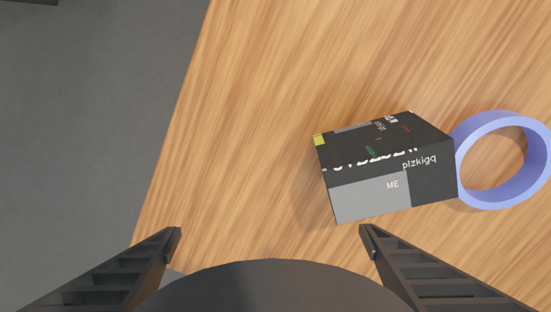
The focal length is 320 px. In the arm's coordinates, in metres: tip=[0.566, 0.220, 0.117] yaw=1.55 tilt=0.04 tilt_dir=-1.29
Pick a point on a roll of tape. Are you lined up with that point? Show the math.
Roll of tape: at (526, 173)
Where the gripper would land: (276, 122)
Error right in the image ≈ 0.240 m
Error up in the image ≈ -0.047 m
Image right, in the arm's axes = (cos(yaw), sin(yaw)) = (cos(1.55), sin(1.55)) = (0.021, 1.000)
Image up, in the arm's axes = (-sin(yaw), cos(yaw)) = (-1.000, 0.021)
Move = error right × image right + error up × image up = 0.240 × (0.021, 1.000) + (-0.047) × (-1.000, 0.021) = (0.052, 0.239) m
Goal = tip + move = (0.566, 0.220) + (0.052, 0.239) = (0.618, 0.459) m
Length of the move = √(0.052² + 0.239²) = 0.245 m
Lined up (within 0.02 m)? 0.245 ≥ 0.02, so no
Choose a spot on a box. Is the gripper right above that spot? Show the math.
Box: at (386, 166)
Where the gripper would land: (276, 122)
Error right in the image ≈ 0.079 m
Error up in the image ≈ -0.008 m
Image right, in the arm's axes = (cos(yaw), sin(yaw)) = (cos(1.55), sin(1.55)) = (0.021, 1.000)
Image up, in the arm's axes = (-sin(yaw), cos(yaw)) = (-1.000, 0.021)
Move = error right × image right + error up × image up = 0.079 × (0.021, 1.000) + (-0.008) × (-1.000, 0.021) = (0.010, 0.079) m
Goal = tip + move = (0.566, 0.220) + (0.010, 0.079) = (0.576, 0.299) m
Length of the move = √(0.010² + 0.079²) = 0.080 m
Lined up (within 0.02 m)? 0.080 ≥ 0.02, so no
